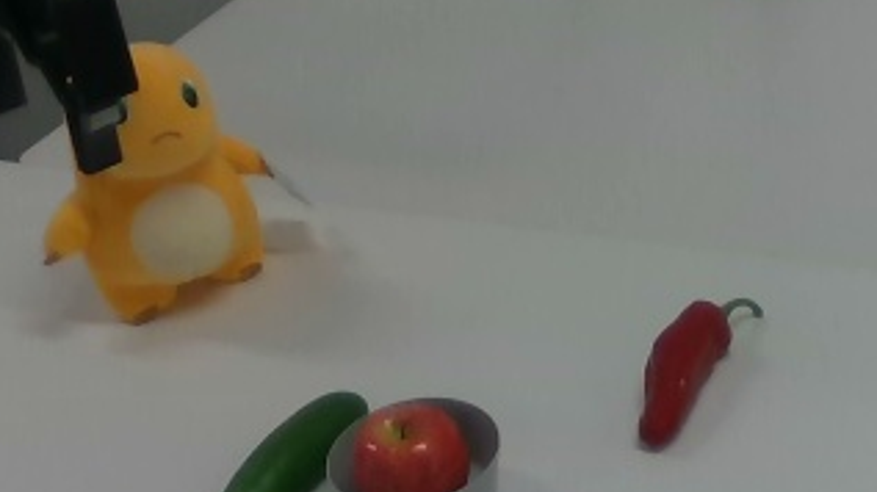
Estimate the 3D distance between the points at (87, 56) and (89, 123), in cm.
4.3
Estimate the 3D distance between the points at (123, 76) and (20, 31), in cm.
5.2
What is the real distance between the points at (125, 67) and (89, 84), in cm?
2.0
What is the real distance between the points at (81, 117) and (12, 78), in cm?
9.6
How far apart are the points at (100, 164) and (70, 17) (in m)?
0.09
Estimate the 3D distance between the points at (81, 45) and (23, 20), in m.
0.04
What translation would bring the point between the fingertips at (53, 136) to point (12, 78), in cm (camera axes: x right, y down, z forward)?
-2.8, -3.2, 2.1
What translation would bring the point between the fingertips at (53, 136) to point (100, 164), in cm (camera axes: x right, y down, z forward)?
3.4, 1.8, -3.9
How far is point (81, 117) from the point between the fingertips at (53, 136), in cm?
5.9
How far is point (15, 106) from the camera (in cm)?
88.1
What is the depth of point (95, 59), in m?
0.80
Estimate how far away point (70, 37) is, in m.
0.76
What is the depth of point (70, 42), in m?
0.76
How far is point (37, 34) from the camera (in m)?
0.80
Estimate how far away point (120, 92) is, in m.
0.78
